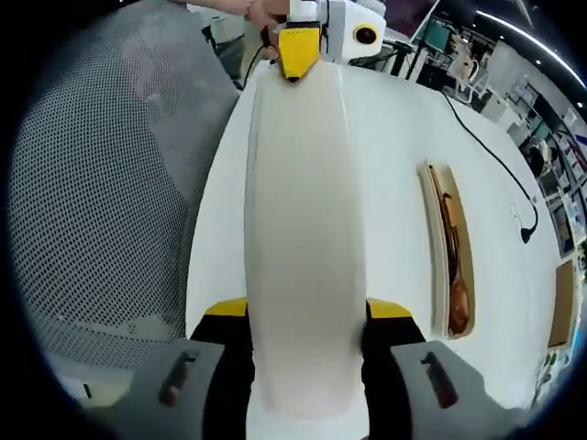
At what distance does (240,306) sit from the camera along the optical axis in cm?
9.3

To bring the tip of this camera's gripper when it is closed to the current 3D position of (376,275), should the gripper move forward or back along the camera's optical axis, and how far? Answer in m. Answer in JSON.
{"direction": "forward", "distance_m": 0.046}

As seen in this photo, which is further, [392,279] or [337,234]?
[392,279]

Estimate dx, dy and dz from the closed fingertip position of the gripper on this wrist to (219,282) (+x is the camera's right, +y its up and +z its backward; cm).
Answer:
(-8.8, -0.8, -3.3)

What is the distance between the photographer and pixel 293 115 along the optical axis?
0.094 m

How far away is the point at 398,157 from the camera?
0.253 meters

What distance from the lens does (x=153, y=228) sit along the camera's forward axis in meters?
0.158

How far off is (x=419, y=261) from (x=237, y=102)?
386 mm

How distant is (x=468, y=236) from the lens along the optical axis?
0.568 feet

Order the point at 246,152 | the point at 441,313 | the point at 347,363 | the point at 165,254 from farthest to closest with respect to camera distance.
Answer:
the point at 246,152 > the point at 165,254 > the point at 441,313 > the point at 347,363

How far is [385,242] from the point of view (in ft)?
0.626

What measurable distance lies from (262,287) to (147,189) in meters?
0.171

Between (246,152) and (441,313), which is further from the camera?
(246,152)

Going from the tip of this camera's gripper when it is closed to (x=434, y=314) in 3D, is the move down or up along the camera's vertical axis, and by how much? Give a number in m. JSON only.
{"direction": "down", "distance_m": 0.053}

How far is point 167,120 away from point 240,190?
0.434 ft

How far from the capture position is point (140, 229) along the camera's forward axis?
141mm

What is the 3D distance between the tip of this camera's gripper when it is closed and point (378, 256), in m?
0.087

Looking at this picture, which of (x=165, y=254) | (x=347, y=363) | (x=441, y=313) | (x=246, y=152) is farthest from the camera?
(x=246, y=152)

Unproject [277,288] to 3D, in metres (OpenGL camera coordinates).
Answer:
(-0.011, -0.032, -0.081)

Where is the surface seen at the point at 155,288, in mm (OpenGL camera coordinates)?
(-147, -73, -142)

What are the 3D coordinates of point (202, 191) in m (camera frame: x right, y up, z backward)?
(-0.132, 0.031, -0.231)

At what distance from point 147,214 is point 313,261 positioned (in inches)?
7.02

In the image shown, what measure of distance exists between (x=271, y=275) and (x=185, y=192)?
0.189 m

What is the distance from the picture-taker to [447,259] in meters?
0.160

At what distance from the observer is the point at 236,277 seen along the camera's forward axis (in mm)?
165

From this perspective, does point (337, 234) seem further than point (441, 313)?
No

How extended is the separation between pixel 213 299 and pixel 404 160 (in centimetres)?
29.6
